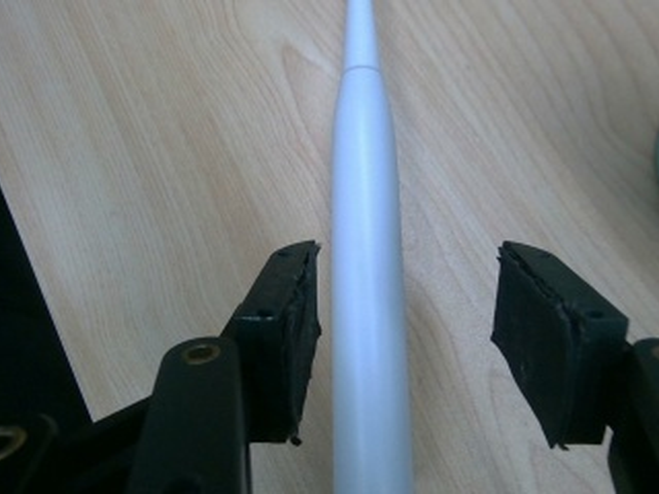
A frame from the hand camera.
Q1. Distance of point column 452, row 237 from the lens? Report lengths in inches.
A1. 6.6

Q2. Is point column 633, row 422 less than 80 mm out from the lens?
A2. Yes

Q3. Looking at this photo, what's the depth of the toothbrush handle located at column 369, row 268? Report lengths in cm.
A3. 14.8

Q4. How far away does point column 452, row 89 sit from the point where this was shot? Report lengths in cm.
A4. 18.0

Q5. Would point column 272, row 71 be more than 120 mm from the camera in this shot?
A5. Yes

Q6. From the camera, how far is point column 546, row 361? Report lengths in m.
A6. 0.073

